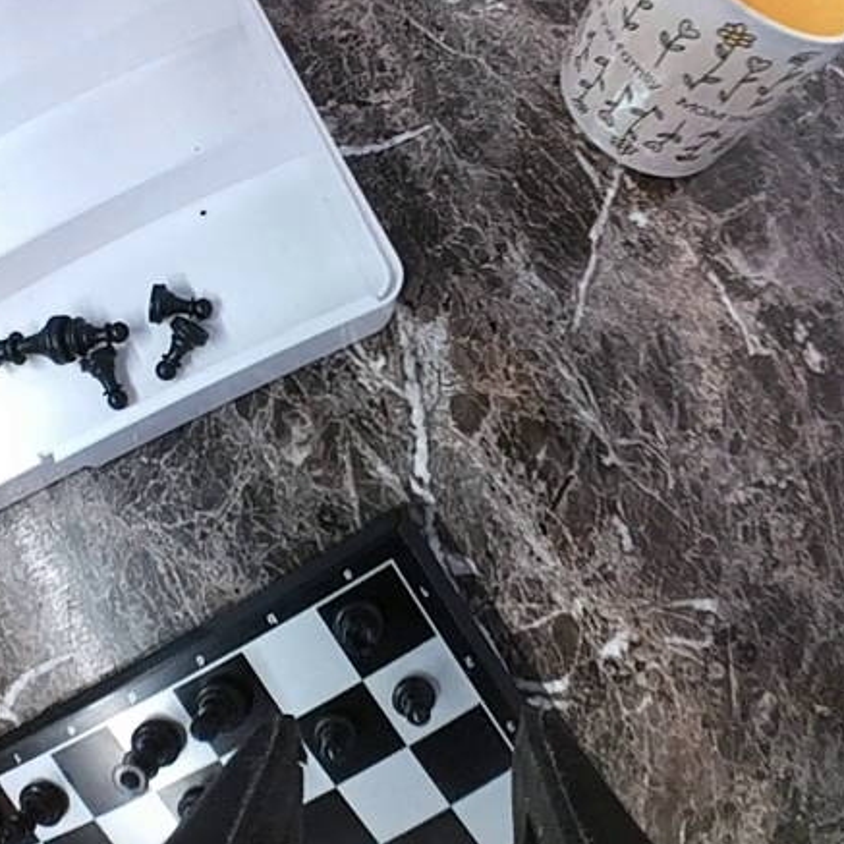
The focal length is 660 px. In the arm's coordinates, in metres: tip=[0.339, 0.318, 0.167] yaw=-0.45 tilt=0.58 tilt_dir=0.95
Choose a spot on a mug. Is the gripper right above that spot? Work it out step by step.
Mug: pixel (696, 39)
Where the gripper would land: (366, 610)
Error right in the picture ≈ 0.102 m
Error up in the picture ≈ 0.184 m
Picture right, in the arm's axes = (cos(yaw), sin(yaw)) = (cos(-0.45), sin(-0.45)) = (0.900, -0.435)
Picture up, in the arm's axes = (-sin(yaw), cos(yaw)) = (0.435, 0.900)
Move = error right * picture right + error up * picture up = 0.102 * (0.900, -0.435) + 0.184 * (0.435, 0.900) = (0.172, 0.121) m
Target = tip + move = (0.339, 0.318) + (0.172, 0.121) = (0.511, 0.439) m
Distance to move = sqrt(0.172^2 + 0.121^2) = 0.210 m
Lined up (within 0.02 m)? 0.210 >= 0.02, so no
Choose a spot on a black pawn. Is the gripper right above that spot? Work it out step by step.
Black pawn: pixel (188, 335)
Where the gripper would land: (366, 610)
Error right in the picture ≈ -0.066 m
Error up in the picture ≈ 0.099 m
Picture right, in the arm's axes = (cos(yaw), sin(yaw)) = (cos(-0.45), sin(-0.45)) = (0.900, -0.435)
Picture up, in the arm's axes = (-sin(yaw), cos(yaw)) = (0.435, 0.900)
Move = error right * picture right + error up * picture up = -0.066 * (0.900, -0.435) + 0.099 * (0.435, 0.900) = (-0.016, 0.118) m
Target = tip + move = (0.339, 0.318) + (-0.016, 0.118) = (0.323, 0.436) m
Distance to move = sqrt((-0.016)^2 + 0.118^2) = 0.119 m
Lined up (within 0.02 m)? 0.119 >= 0.02, so no
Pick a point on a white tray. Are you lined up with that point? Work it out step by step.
White tray: pixel (51, 130)
Where the gripper would land: (366, 610)
Error right in the picture ≈ -0.144 m
Error up in the picture ≈ 0.199 m
Picture right, in the arm's axes = (cos(yaw), sin(yaw)) = (cos(-0.45), sin(-0.45)) = (0.900, -0.435)
Picture up, in the arm's axes = (-sin(yaw), cos(yaw)) = (0.435, 0.900)
Move = error right * picture right + error up * picture up = -0.144 * (0.900, -0.435) + 0.199 * (0.435, 0.900) = (-0.043, 0.242) m
Target = tip + move = (0.339, 0.318) + (-0.043, 0.242) = (0.296, 0.560) m
Distance to move = sqrt((-0.043)^2 + 0.242^2) = 0.246 m
Lined up (within 0.02 m)? 0.246 >= 0.02, so no
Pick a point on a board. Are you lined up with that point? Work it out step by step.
Board: pixel (416, 798)
Where the gripper would land: (366, 610)
Error right in the picture ≈ 0.018 m
Error up in the picture ≈ -0.077 m
Picture right, in the arm's axes = (cos(yaw), sin(yaw)) = (cos(-0.45), sin(-0.45)) = (0.900, -0.435)
Picture up, in the arm's axes = (-sin(yaw), cos(yaw)) = (0.435, 0.900)
Move = error right * picture right + error up * picture up = 0.018 * (0.900, -0.435) + (-0.077) * (0.435, 0.900) = (-0.017, -0.077) m
Target = tip + move = (0.339, 0.318) + (-0.017, -0.077) = (0.322, 0.241) m
Distance to move = sqrt((-0.017)^2 + (-0.077)^2) = 0.079 m
Lined up (within 0.02 m)? 0.079 >= 0.02, so no
